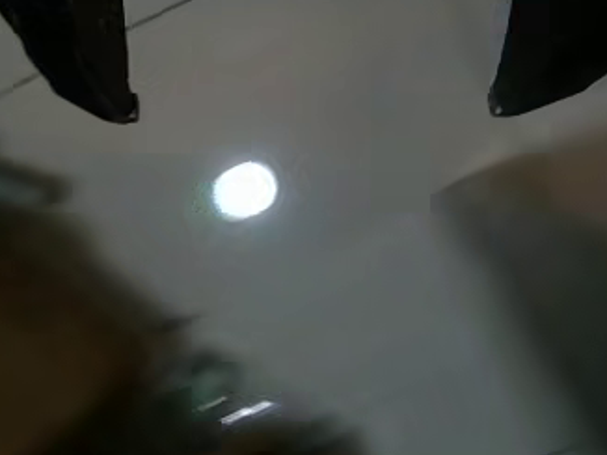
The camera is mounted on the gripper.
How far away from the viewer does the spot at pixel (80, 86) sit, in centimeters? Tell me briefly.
Estimated at 9.7 centimeters.
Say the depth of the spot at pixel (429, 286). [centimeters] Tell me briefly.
84.9 centimeters.
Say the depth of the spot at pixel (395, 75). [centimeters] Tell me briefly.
Somewhere near 82.7 centimeters.
